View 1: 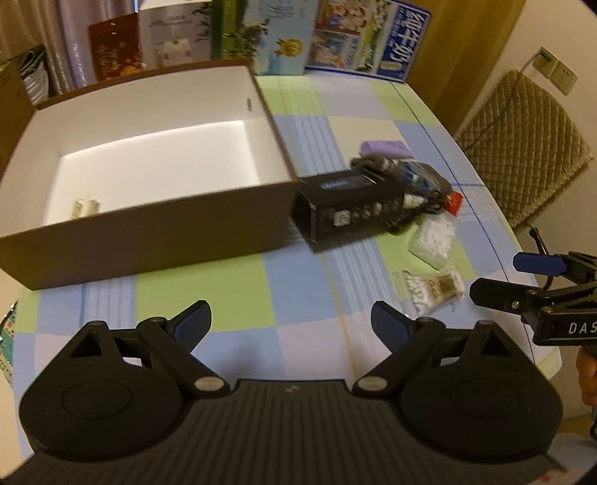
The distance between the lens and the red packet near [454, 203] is fifteen inches.
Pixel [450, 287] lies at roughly twelve inches from the camera.
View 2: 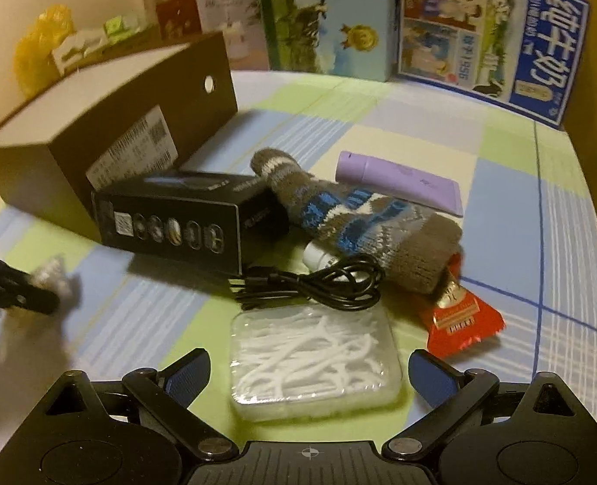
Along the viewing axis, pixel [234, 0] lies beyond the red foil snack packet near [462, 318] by ten inches.
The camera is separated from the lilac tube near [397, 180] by ten inches.
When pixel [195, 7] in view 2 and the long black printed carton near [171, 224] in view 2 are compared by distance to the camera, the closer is the long black printed carton near [171, 224] in view 2.
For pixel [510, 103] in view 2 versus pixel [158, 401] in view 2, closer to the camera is pixel [158, 401] in view 2.
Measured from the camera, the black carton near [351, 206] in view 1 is eleven inches away.
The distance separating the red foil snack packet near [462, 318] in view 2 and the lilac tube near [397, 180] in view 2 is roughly five inches.
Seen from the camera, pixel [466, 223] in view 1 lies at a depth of fifteen inches.
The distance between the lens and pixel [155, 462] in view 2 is two inches.
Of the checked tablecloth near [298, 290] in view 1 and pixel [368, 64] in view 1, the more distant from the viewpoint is pixel [368, 64] in view 1.
